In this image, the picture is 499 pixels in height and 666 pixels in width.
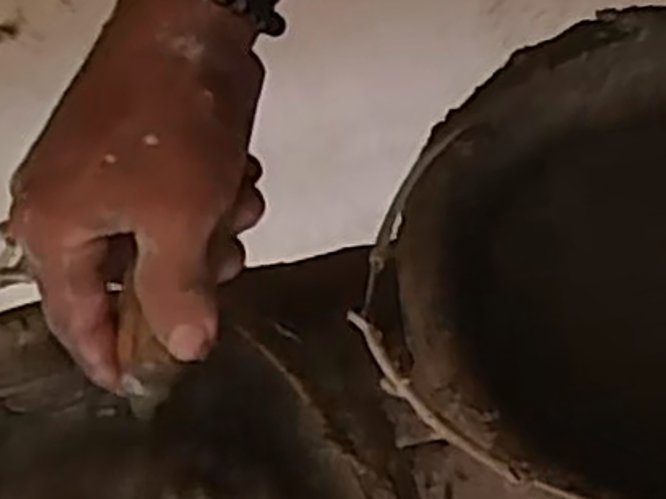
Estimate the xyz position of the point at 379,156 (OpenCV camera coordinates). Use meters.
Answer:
(0.060, -0.116, 1.338)

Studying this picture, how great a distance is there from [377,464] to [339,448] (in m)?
0.016

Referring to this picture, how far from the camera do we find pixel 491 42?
1.134 m

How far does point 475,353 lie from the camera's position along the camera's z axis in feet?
1.786

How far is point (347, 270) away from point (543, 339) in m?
0.126

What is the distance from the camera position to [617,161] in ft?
1.704

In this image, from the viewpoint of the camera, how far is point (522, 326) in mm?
545

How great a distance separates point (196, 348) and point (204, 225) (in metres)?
0.049

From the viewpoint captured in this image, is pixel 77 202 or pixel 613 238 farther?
pixel 613 238

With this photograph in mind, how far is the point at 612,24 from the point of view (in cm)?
47.4

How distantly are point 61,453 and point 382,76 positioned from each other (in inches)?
26.91

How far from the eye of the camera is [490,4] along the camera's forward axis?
3.468 ft

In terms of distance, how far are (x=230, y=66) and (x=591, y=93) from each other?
201 mm

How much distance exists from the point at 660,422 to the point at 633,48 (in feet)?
0.639

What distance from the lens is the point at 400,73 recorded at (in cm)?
111.7

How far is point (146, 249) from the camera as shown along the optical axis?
363mm

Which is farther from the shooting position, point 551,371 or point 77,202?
point 551,371

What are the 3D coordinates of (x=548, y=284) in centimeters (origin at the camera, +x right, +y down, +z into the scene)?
(11.1, 1.9, 54.2)

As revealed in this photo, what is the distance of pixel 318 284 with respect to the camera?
606mm

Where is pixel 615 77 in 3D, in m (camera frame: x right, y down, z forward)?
(0.133, -0.081, 0.488)
